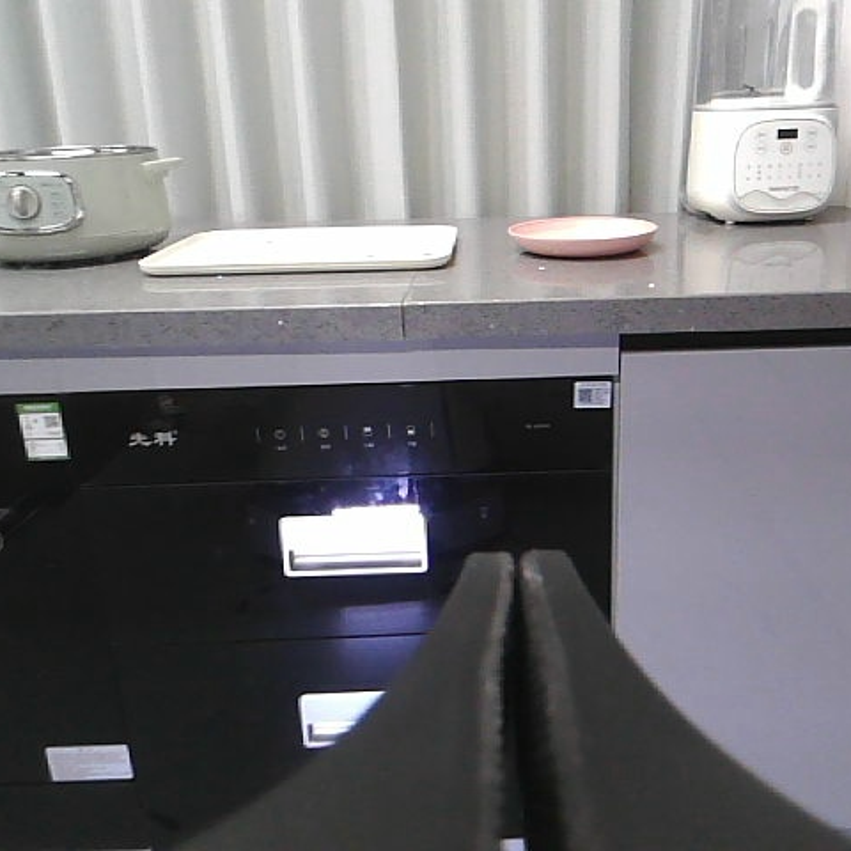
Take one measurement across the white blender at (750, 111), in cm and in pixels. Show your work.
Real span ≈ 20.1 cm
Edge pixels: (694, 111), (835, 111)
Span in the image = 835 - 694 = 141 px
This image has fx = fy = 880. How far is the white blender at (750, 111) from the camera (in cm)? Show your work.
Distance from the camera = focal length · real span / span in the image = 880 · 20.1 / 141 = 125.4 cm
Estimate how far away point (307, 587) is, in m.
1.027
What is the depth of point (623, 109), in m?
1.461
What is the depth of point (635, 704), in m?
0.080
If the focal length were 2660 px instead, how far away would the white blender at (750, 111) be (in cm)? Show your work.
Distance from the camera = focal length · real span / span in the image = 2660 · 20.1 / 141 = 379.2 cm
